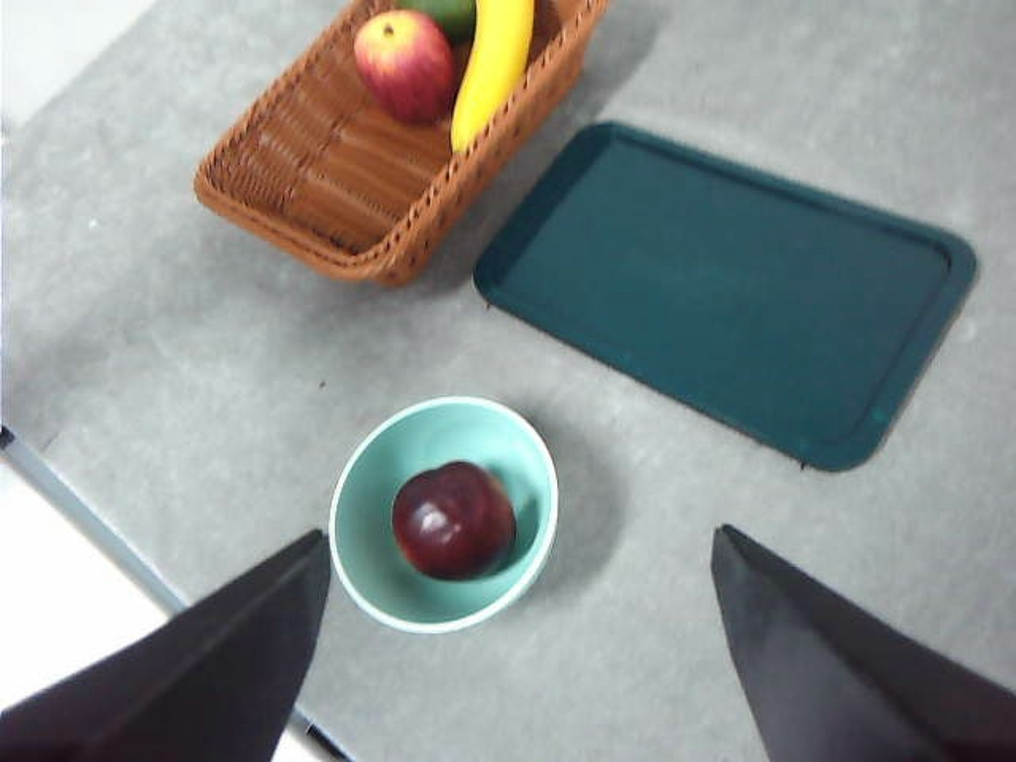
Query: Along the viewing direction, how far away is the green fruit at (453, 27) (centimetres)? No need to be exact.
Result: 53 cm.
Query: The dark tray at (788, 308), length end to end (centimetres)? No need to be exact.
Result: 27 cm.
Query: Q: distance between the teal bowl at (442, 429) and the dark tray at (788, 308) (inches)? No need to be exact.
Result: 8 in.
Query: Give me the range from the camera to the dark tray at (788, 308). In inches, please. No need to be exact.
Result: 16 in.
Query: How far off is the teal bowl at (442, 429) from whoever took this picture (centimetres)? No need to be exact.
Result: 40 cm.
